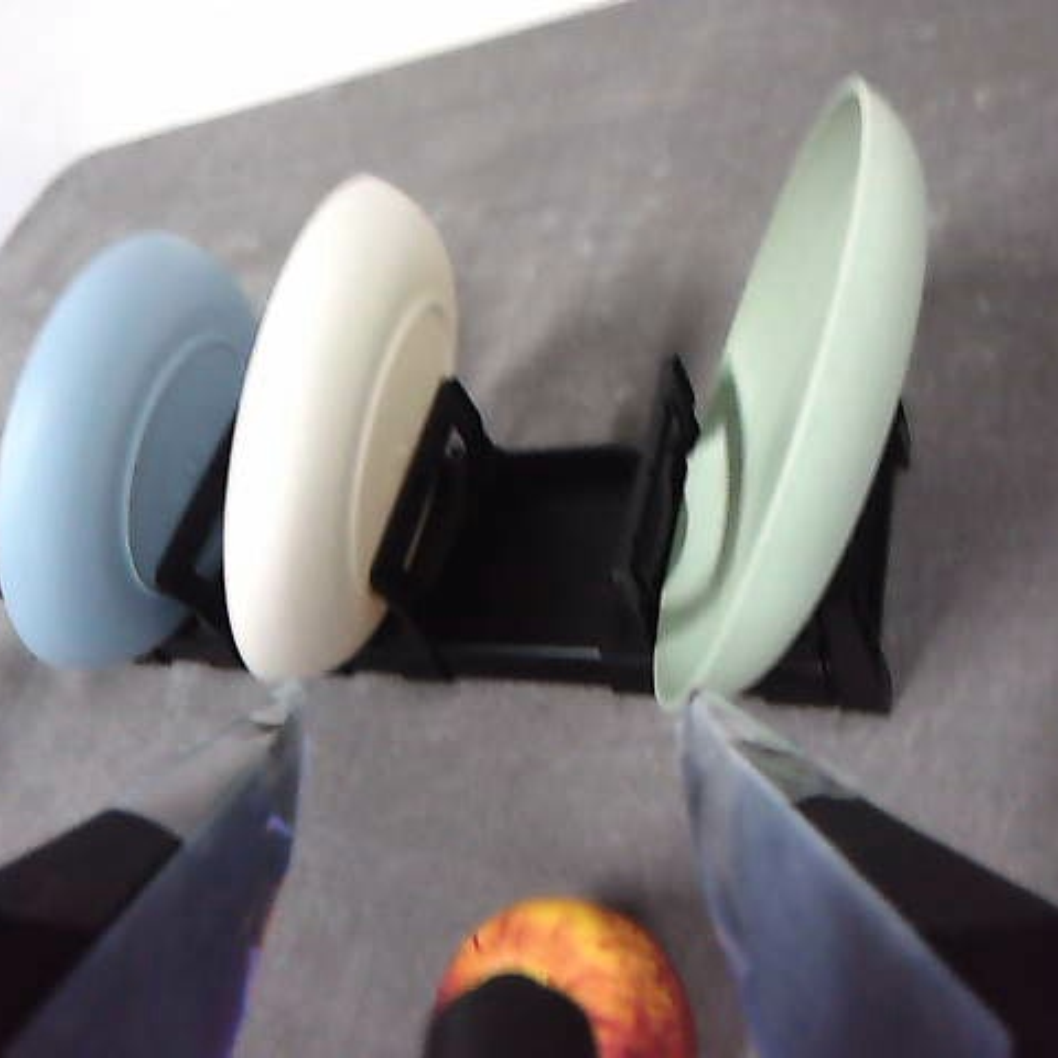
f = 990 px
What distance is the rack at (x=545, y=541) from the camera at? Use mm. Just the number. 450
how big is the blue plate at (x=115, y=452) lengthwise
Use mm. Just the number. 183
